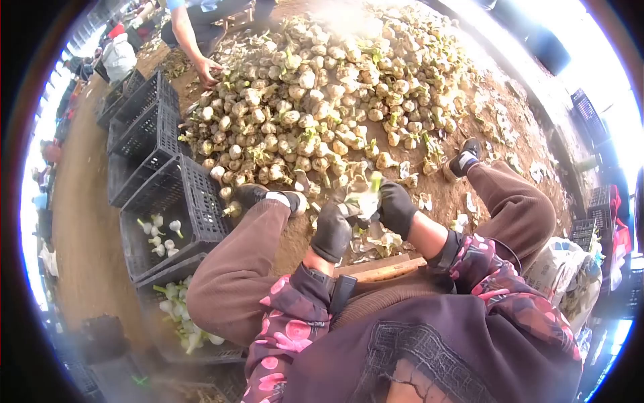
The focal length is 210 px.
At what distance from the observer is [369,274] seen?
0.50 meters

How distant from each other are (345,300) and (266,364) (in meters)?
0.17

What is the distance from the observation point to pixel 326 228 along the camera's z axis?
33.1cm

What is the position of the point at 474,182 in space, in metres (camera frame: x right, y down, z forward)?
(0.432, -0.080, 0.542)

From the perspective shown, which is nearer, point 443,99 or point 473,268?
point 473,268

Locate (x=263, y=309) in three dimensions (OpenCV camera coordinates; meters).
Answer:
(-0.129, 0.180, 0.319)

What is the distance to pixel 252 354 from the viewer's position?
0.797 feet

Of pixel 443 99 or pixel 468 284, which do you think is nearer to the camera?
pixel 468 284

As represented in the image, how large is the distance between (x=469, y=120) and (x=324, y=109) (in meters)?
0.62

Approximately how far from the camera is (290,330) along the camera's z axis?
0.934ft

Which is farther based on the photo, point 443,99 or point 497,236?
point 443,99

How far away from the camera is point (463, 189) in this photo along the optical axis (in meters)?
0.67

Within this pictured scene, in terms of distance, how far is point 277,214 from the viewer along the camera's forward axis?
0.54m

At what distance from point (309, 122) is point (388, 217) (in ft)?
1.30

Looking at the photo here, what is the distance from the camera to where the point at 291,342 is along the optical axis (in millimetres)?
262

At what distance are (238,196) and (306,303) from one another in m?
0.49

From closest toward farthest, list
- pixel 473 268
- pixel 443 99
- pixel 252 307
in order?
pixel 473 268 < pixel 252 307 < pixel 443 99

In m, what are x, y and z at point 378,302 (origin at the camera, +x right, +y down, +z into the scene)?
(0.069, 0.156, 0.313)

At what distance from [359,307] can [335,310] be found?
0.138 feet

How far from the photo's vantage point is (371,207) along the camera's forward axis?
36.5 centimetres

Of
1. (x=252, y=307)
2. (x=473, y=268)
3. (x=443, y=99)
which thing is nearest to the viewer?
(x=473, y=268)

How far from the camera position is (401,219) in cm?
35.3

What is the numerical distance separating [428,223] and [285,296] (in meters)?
0.27
